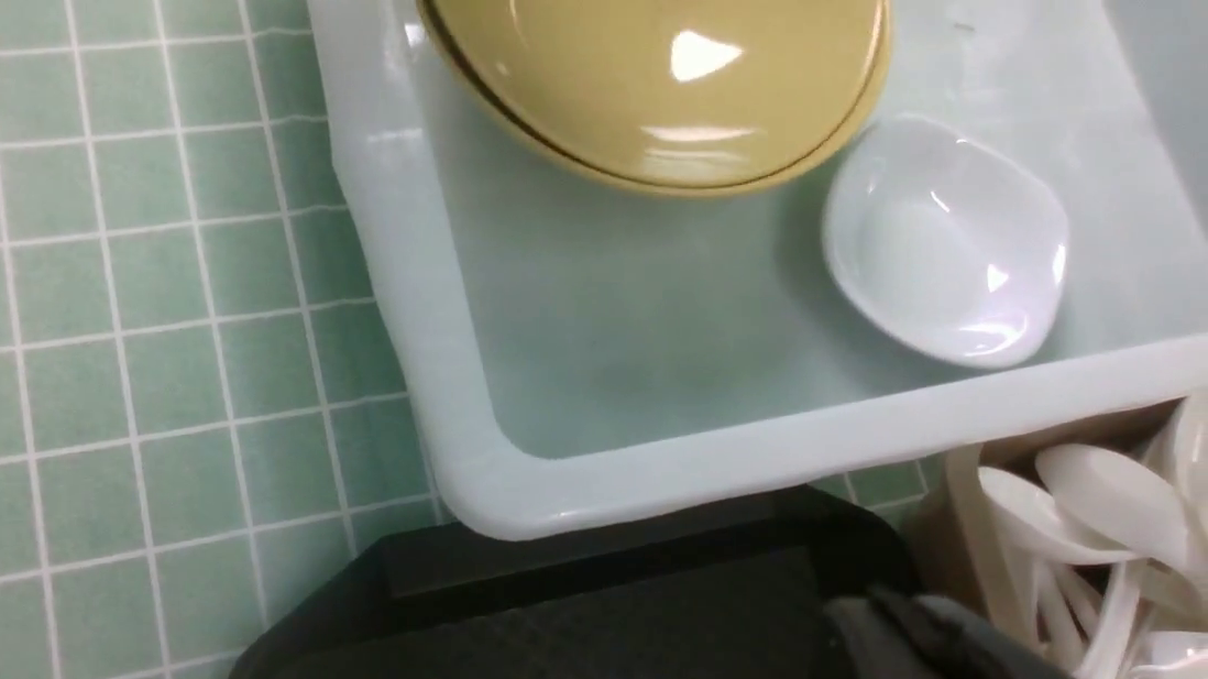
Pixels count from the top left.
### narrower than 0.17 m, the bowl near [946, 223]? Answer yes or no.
Yes

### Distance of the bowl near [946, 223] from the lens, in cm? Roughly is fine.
51 cm

